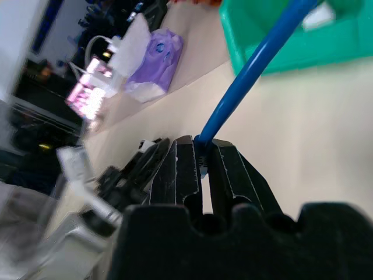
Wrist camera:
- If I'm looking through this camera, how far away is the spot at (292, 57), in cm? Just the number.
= 17.7
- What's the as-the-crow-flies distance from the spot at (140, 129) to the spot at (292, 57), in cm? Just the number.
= 27.7
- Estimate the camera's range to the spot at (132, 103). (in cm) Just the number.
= 48.9
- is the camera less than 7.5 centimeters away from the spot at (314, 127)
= No
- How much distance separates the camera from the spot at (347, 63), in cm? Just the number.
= 17.2
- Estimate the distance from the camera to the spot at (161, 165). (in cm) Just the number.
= 8.1
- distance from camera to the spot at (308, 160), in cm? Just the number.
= 16.4
